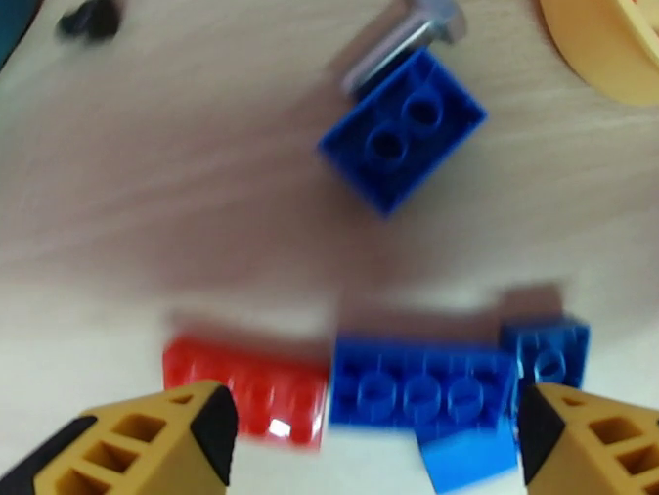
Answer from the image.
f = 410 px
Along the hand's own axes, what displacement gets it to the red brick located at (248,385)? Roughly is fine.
In gripper coordinates, the offset from the fingertips to the red brick located at (248,385) is 5 centimeters left, 3 centimeters down and 3 centimeters forward.
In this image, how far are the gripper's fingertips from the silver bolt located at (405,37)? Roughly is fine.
About 11 centimeters from the silver bolt located at (405,37).
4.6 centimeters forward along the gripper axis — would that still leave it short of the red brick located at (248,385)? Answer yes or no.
no
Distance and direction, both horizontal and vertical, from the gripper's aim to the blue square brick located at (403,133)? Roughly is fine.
Translate 1 centimeter right and 5 centimeters up.
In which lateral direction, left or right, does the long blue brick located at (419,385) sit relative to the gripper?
Right, as far as I can tell.
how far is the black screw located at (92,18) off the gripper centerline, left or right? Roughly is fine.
12 centimeters left, roughly.
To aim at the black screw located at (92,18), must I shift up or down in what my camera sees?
Shift up.
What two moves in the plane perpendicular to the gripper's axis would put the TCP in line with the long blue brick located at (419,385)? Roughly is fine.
The alignment correction needed for the long blue brick located at (419,385) in the gripper frame is 1 centimeter right and 3 centimeters down.
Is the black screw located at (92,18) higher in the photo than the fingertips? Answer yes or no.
Yes.
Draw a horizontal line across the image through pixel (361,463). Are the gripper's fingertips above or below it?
In the image, the gripper's fingertips are above pixel (361,463).
